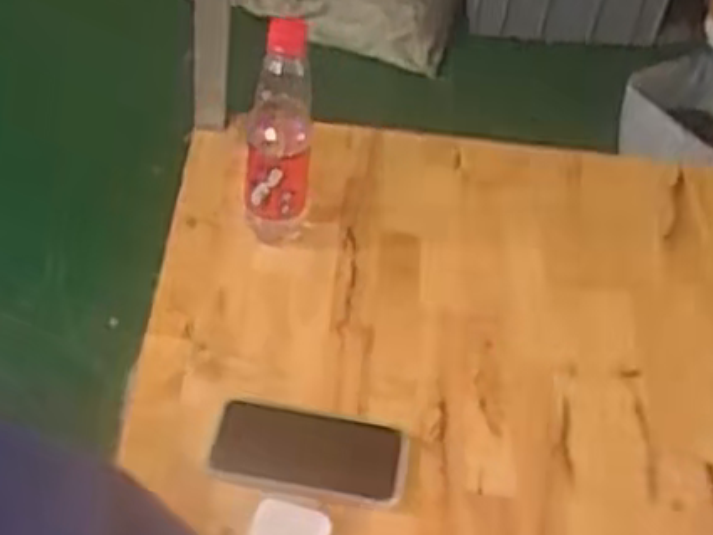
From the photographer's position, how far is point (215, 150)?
112.1 cm

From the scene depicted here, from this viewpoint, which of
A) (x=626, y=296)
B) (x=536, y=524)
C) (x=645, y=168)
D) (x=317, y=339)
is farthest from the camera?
(x=645, y=168)

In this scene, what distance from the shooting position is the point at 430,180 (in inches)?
43.92

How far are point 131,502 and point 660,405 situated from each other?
0.602 m

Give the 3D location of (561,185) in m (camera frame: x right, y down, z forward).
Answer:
(0.202, -0.081, 1.130)

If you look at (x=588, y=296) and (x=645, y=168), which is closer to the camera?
(x=588, y=296)

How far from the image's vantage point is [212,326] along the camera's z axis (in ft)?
3.121

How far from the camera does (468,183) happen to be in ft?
3.598

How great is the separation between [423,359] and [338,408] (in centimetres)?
8.6

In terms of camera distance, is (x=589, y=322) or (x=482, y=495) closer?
(x=482, y=495)

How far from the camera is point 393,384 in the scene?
90.4cm

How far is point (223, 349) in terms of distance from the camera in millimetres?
932

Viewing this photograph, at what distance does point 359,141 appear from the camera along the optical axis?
1149mm

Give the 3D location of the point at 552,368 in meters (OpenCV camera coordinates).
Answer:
(0.163, 0.084, 0.948)

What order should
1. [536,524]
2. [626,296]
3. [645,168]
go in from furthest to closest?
1. [645,168]
2. [626,296]
3. [536,524]

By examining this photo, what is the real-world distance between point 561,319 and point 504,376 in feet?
0.371

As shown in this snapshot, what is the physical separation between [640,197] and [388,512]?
0.439m

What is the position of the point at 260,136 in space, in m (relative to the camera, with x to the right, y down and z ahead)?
(-0.079, -0.108, 0.934)

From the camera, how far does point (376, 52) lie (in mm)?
2714

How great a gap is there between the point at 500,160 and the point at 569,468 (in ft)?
1.148

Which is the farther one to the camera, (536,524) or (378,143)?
(378,143)

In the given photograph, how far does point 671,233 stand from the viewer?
107.3 centimetres

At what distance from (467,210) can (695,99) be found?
1834 millimetres
